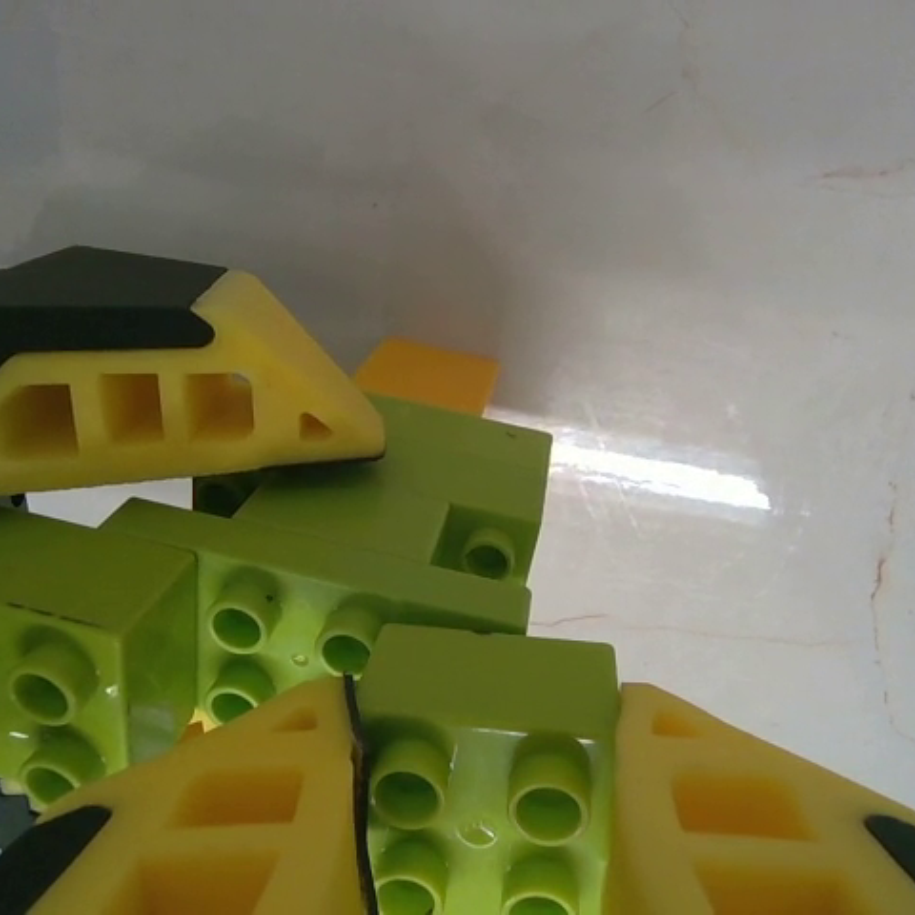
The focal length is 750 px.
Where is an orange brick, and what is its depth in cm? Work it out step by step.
Position in the image: (426, 370)
Endpoints: (364, 360), (493, 389)
Apparent size = sqrt((493 - 364)^2 + (389 - 360)^2) = 132 px
True size: about 3.3 cm
Distance from the camera = focal length * true size / apparent size = 750 * 3.3 / 132 = 18.8 cm
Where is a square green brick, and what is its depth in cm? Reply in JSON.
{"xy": [487, 763], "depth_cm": 8.2}
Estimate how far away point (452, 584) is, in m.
0.105
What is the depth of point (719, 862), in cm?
5.8
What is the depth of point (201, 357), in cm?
10.5
